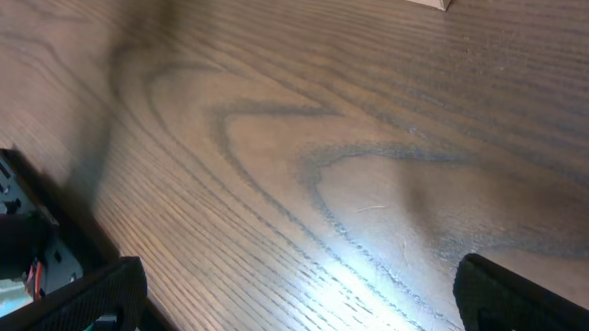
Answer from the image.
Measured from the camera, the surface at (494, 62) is 16.8 centimeters away.
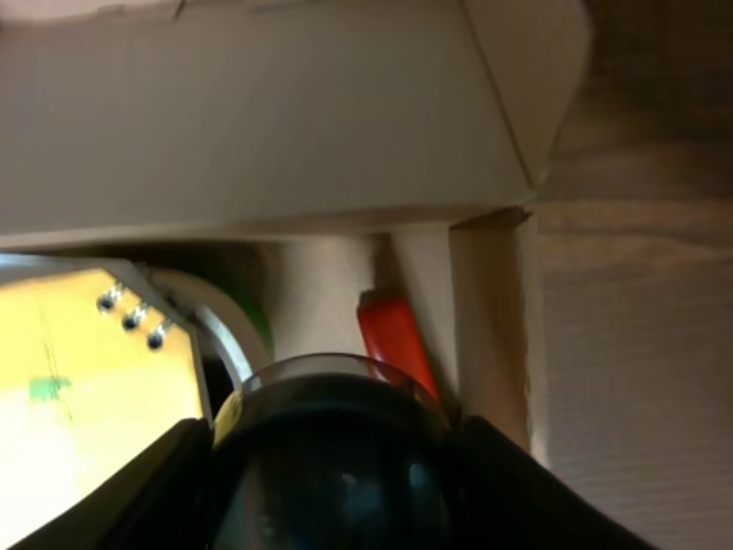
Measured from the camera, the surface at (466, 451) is 8.4 centimeters away.
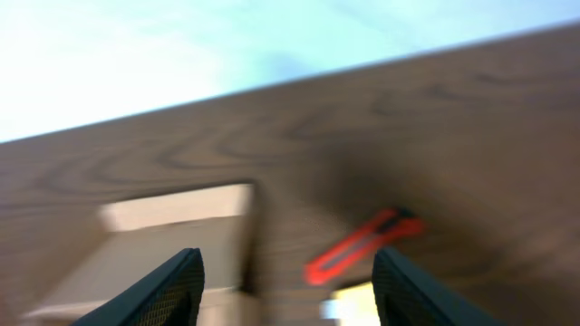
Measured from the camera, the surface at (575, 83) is 41.9 centimeters away.
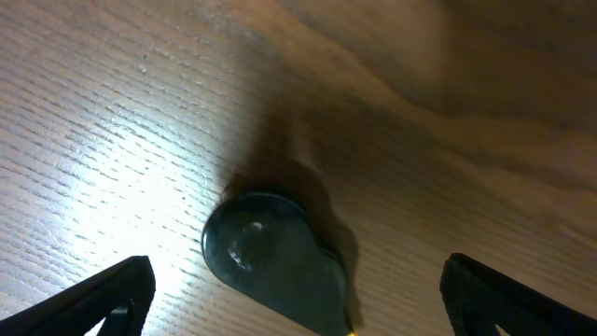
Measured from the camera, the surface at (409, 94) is 12.5 centimeters away.
